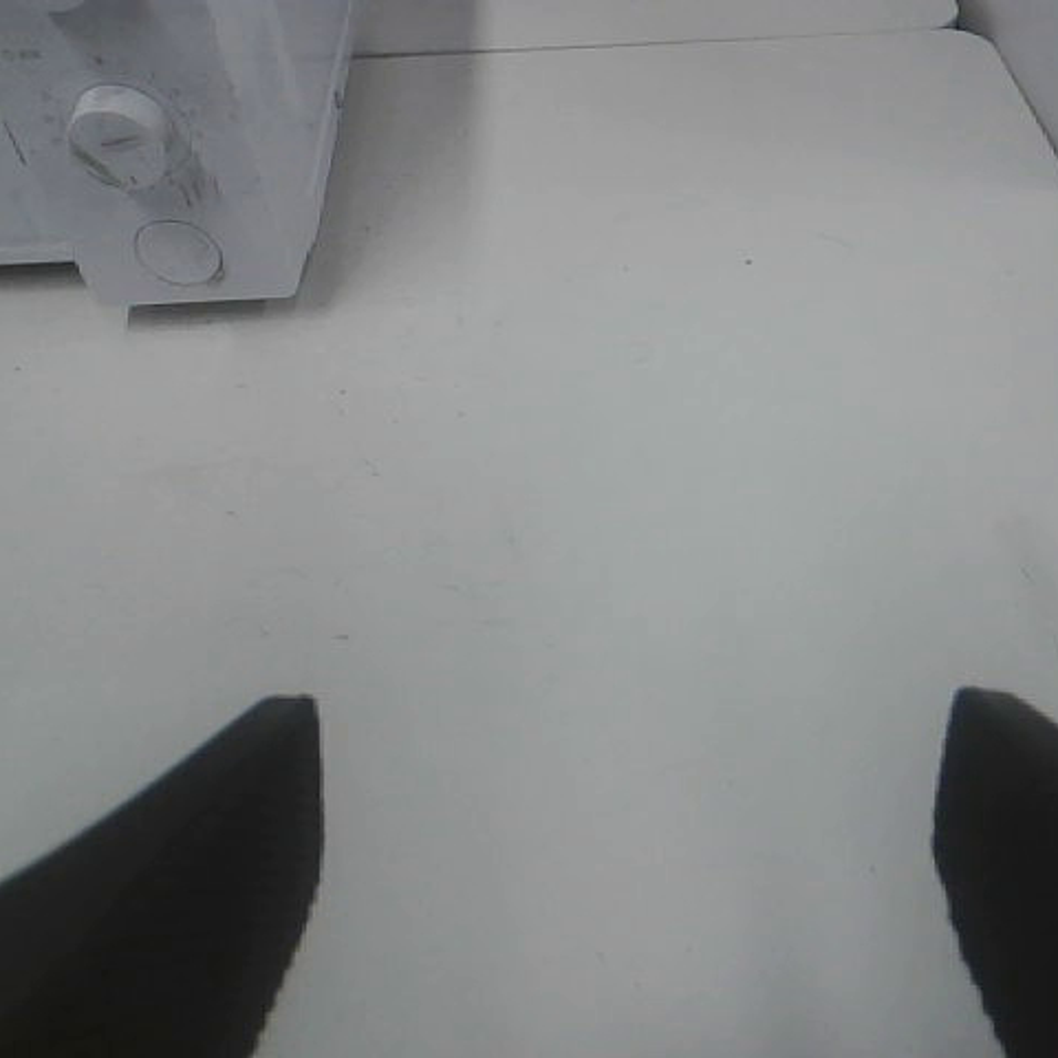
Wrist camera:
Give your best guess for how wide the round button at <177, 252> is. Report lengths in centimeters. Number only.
3.6
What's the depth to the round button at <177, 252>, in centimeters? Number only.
49.1
